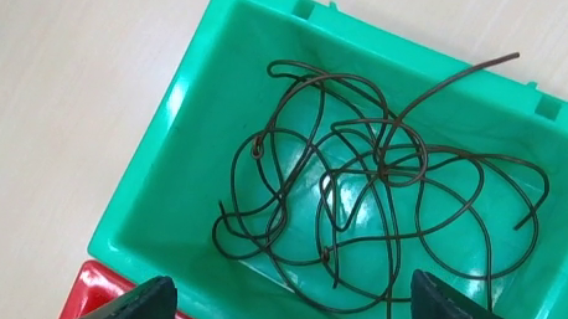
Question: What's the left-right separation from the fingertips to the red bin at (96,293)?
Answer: About 8 cm left, I think.

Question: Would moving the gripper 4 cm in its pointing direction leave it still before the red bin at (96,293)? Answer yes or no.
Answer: No.

